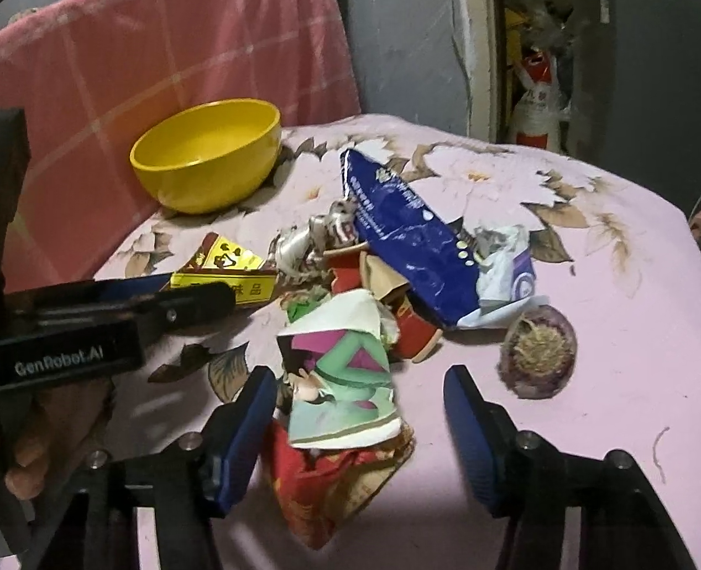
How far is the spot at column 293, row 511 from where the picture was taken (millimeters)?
85 mm
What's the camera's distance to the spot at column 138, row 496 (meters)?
0.057 m
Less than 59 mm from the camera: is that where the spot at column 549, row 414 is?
no
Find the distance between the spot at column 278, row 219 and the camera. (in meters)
0.246 m
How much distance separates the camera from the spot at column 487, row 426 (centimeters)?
7.8 cm
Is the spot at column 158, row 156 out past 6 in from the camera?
yes
